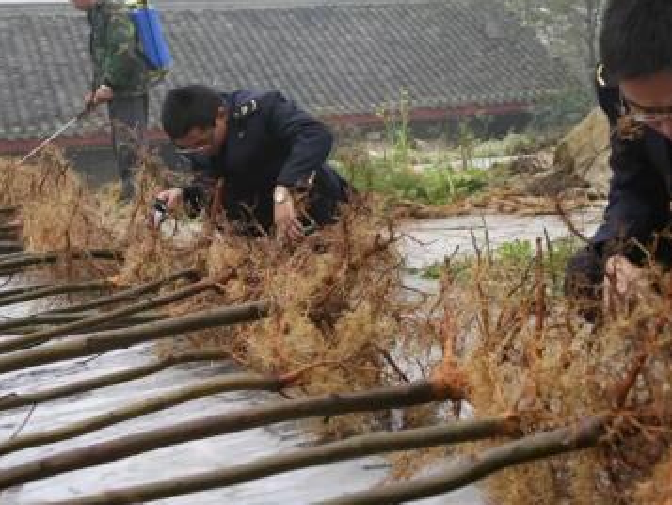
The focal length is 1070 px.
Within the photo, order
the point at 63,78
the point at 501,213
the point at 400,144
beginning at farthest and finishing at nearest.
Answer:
the point at 63,78 → the point at 400,144 → the point at 501,213

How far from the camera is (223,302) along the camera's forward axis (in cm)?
329

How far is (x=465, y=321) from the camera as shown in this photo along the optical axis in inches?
95.4

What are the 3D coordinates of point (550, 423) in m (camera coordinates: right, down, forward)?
(0.40, 0.31, 1.98)

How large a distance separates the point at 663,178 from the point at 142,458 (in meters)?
1.50

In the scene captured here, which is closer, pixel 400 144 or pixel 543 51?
pixel 400 144

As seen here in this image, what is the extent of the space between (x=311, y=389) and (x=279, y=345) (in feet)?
0.44

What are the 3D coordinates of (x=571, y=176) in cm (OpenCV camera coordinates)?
(201, -65, 908)

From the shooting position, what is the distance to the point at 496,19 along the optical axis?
23.0 meters

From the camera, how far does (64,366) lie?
3.66 meters

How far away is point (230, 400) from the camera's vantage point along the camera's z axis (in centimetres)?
310

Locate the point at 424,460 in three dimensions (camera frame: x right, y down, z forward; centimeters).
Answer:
(18, 43, 221)

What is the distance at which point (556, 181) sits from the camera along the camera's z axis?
905 cm

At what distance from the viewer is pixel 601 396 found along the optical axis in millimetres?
1856

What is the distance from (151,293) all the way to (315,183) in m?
1.34

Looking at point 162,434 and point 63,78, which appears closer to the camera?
point 162,434

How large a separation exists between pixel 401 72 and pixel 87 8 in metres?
13.4

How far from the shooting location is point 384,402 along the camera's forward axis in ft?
7.14

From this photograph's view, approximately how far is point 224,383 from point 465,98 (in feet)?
60.3

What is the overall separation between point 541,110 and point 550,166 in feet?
33.7

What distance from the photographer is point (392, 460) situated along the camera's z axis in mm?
2312

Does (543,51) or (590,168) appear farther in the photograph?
(543,51)

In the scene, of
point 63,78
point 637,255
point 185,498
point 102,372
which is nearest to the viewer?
point 185,498
